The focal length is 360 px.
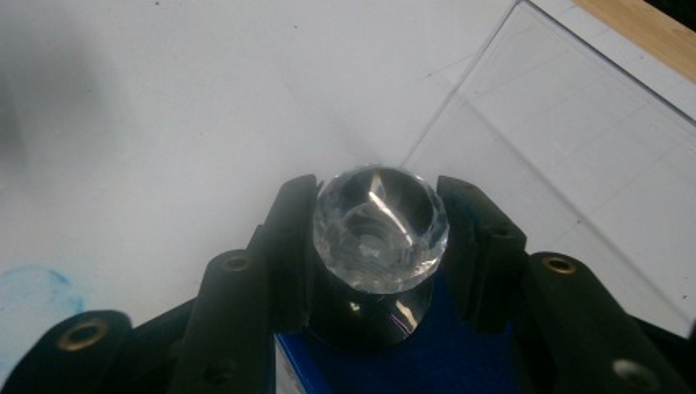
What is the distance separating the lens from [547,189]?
188 mm

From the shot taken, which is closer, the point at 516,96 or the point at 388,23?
the point at 516,96

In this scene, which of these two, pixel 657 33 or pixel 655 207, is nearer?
pixel 655 207

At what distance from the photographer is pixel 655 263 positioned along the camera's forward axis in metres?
0.17

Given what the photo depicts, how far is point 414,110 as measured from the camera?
20.9 centimetres

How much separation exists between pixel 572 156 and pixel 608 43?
0.12 meters

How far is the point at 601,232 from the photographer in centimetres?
17.8

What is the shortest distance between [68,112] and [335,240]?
19.0 cm

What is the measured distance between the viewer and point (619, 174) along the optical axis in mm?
196

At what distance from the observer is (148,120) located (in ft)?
0.63

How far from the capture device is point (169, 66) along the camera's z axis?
0.21 m

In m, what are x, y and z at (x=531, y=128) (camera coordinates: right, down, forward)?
(0.108, -0.041, 0.208)

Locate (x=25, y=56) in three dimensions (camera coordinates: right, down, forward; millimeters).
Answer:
(-190, -84, 209)

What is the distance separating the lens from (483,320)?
83 mm

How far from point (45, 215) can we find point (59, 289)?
39mm

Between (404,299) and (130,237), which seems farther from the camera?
(130,237)

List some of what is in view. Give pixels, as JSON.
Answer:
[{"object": "clear faceted knob", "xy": [380, 227]}]

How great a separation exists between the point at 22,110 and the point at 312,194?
0.642ft
